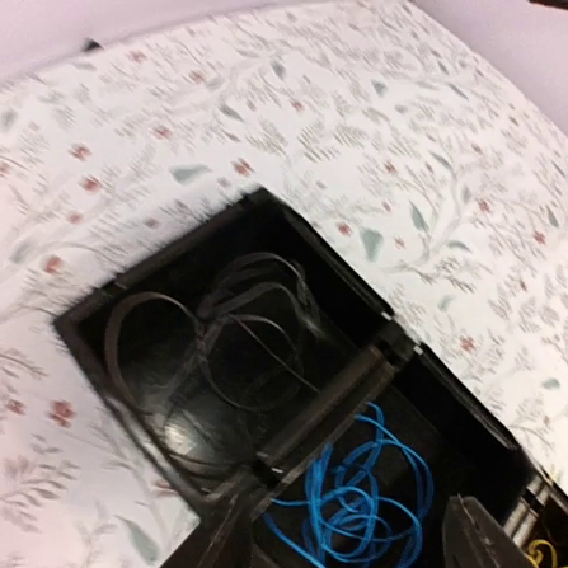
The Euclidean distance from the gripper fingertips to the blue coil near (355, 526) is 17.7 cm.
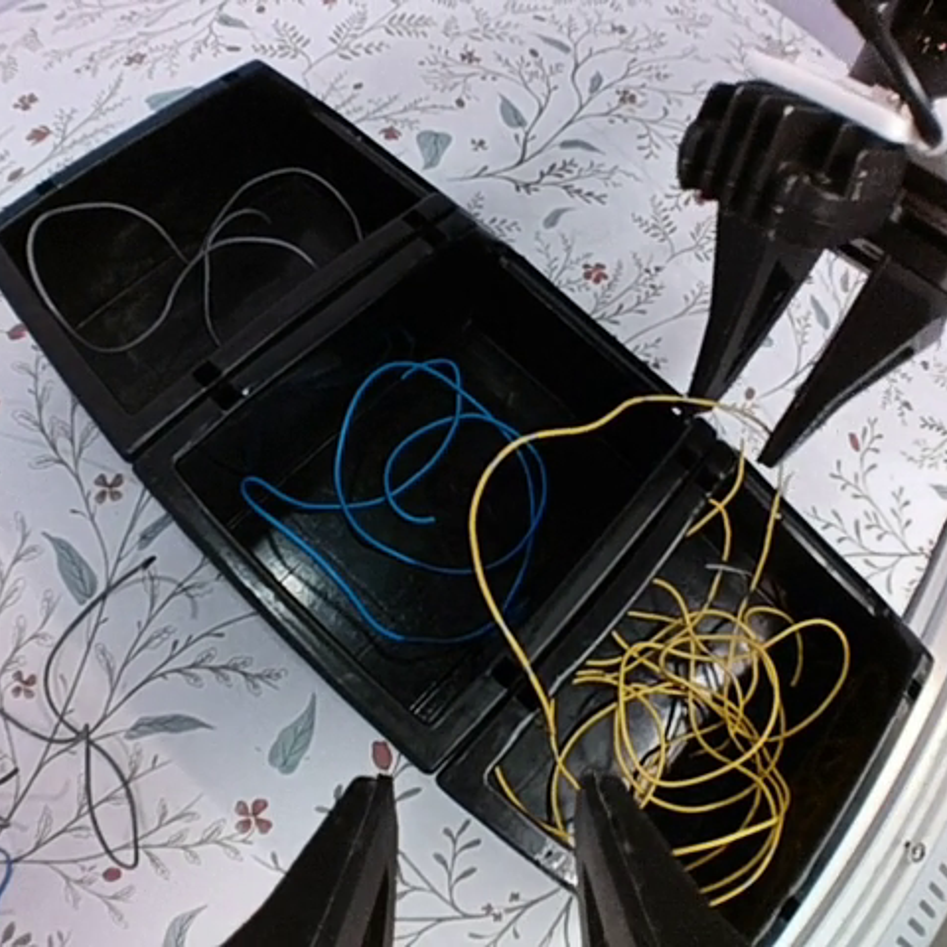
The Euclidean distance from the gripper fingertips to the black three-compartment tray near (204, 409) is 13.9 cm.
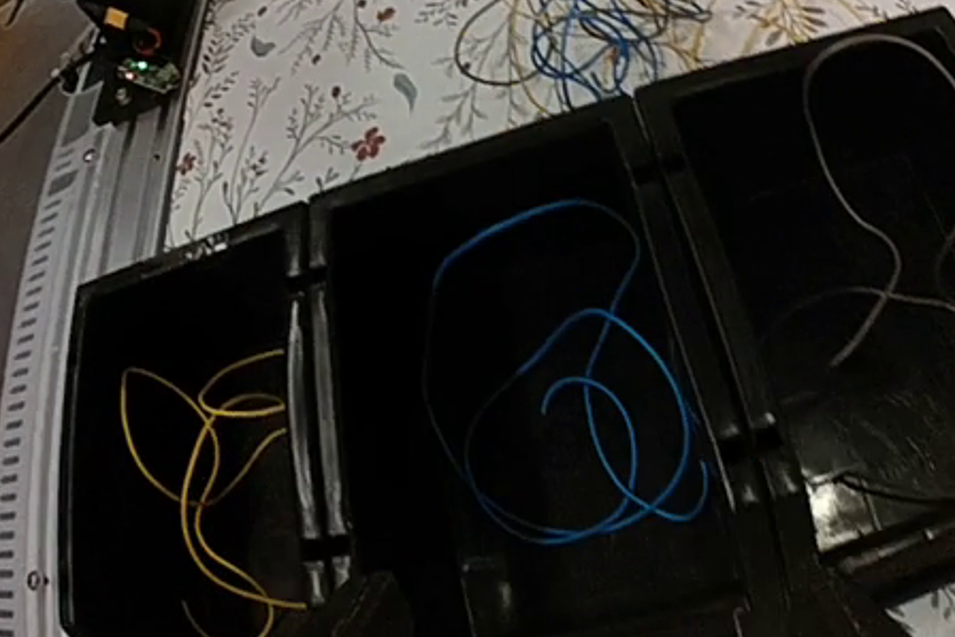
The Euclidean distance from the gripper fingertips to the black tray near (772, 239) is 20.9 cm.
